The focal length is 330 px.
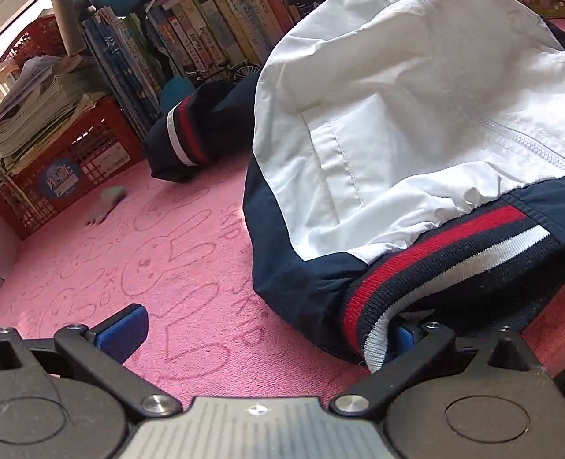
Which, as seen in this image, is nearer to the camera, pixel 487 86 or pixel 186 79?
pixel 487 86

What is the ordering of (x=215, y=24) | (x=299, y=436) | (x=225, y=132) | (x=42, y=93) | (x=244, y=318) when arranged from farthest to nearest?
1. (x=215, y=24)
2. (x=42, y=93)
3. (x=225, y=132)
4. (x=244, y=318)
5. (x=299, y=436)

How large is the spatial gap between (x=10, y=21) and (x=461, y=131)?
37.10 inches

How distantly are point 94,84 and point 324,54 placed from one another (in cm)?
46.1

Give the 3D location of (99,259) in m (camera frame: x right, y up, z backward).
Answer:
(-0.203, -0.034, -0.325)

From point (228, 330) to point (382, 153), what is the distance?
0.469 ft

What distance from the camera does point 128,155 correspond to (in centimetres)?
53.6

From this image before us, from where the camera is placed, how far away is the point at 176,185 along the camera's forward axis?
384 mm

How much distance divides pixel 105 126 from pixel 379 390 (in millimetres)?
586

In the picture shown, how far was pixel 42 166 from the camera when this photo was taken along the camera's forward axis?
19.46 inches

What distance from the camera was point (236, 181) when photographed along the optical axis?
326 mm

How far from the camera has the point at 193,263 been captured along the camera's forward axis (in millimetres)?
251

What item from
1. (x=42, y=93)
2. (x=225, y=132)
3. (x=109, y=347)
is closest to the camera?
(x=109, y=347)

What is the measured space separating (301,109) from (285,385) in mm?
191

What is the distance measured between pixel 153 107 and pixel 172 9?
187 millimetres

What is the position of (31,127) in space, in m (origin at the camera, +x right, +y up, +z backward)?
(-0.419, 0.174, -0.416)

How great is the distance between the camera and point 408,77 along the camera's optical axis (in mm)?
209

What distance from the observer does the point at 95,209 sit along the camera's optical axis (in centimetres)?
44.3

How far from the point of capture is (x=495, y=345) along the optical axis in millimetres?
77

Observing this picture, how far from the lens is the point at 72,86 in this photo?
1.386ft

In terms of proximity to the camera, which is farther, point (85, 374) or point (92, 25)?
point (92, 25)

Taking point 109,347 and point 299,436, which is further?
point 109,347

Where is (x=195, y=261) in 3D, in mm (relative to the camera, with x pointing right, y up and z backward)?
(-68, -26, -252)
